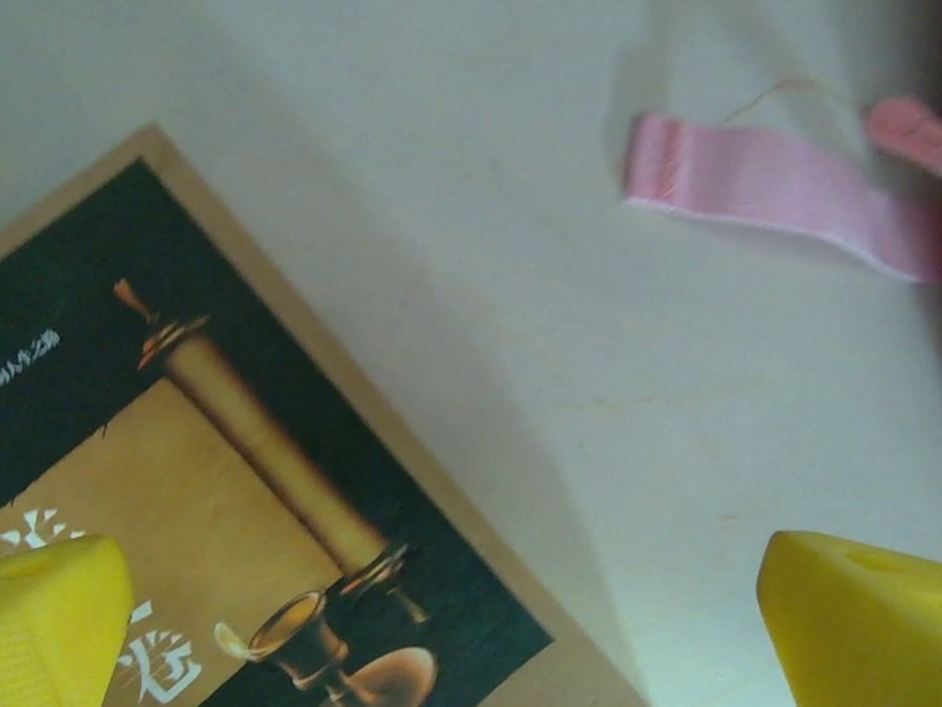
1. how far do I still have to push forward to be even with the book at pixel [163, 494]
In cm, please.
Roughly 3.3 centimeters ahead of the tips.
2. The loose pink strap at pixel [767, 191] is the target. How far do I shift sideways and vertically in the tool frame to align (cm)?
You'd move 9.4 centimeters right and 3.1 centimeters up.
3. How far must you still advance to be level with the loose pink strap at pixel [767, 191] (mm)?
111 millimeters in the pointing direction.
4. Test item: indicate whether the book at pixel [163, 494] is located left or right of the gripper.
Looks like left.
